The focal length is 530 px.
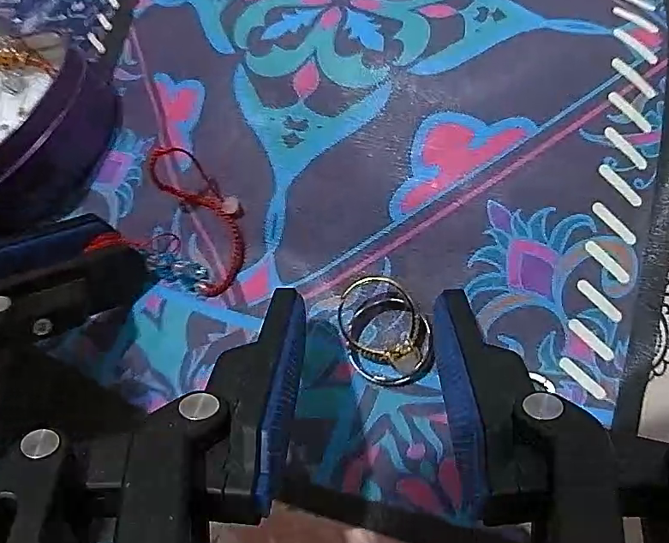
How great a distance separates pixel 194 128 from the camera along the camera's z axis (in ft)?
0.510

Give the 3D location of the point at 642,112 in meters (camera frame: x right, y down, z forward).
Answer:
(0.081, -0.039, 0.117)

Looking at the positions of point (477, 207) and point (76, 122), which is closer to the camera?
point (477, 207)

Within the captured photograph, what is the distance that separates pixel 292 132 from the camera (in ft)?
0.472

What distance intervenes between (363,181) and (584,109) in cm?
6.2

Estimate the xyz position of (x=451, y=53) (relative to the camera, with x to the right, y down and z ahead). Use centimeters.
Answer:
(3.2, -5.8, 13.2)

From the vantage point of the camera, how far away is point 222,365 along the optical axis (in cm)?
9.8

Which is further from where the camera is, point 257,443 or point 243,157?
point 243,157

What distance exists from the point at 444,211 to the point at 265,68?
6.8 cm

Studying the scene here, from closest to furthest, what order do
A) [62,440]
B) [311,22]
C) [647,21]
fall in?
[62,440] → [647,21] → [311,22]

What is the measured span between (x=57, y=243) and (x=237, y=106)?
69 millimetres

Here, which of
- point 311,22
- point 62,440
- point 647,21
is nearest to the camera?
point 62,440

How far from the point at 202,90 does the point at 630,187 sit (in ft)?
0.422

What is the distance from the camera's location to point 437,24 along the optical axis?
136mm

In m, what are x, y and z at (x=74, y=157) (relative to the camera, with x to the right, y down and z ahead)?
(-0.089, -0.035, 0.161)

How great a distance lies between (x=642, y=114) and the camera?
0.384 ft

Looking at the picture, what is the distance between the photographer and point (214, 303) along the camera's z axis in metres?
0.146

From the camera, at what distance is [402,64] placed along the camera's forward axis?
134mm

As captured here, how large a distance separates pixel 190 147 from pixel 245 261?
0.040m

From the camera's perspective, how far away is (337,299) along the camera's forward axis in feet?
0.452

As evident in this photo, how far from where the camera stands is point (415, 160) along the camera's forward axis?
0.436 feet

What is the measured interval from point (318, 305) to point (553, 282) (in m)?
0.060
